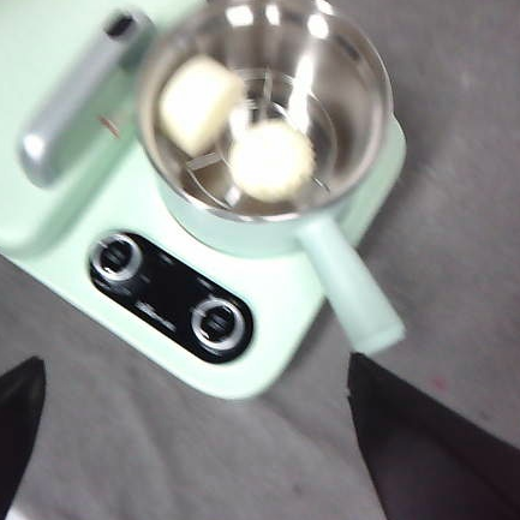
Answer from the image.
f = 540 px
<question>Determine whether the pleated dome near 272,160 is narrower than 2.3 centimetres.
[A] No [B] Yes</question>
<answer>[A]</answer>
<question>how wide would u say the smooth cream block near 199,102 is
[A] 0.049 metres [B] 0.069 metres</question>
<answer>[A]</answer>
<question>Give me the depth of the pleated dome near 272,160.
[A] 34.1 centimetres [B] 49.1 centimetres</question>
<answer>[A]</answer>
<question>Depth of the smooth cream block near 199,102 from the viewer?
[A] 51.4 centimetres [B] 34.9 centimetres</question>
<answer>[B]</answer>
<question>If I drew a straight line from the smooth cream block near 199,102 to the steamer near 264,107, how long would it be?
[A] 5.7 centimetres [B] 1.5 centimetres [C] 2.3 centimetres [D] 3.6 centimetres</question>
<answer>[A]</answer>
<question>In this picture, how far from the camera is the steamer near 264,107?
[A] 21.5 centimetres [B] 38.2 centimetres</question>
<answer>[B]</answer>
